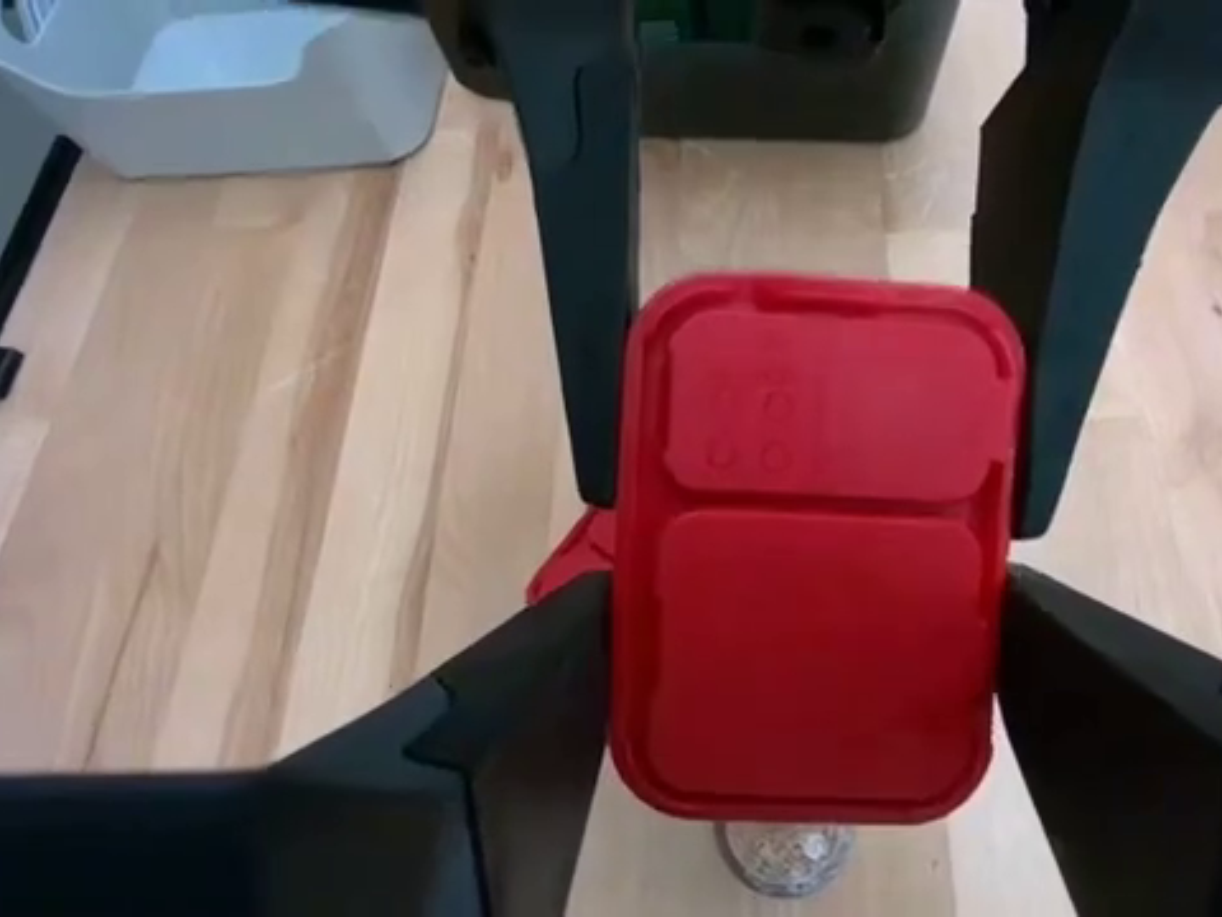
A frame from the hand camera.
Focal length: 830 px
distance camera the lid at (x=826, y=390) approx. 9.3 cm
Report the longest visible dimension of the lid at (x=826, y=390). approx. 6.3 cm
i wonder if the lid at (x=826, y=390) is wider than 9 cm nope
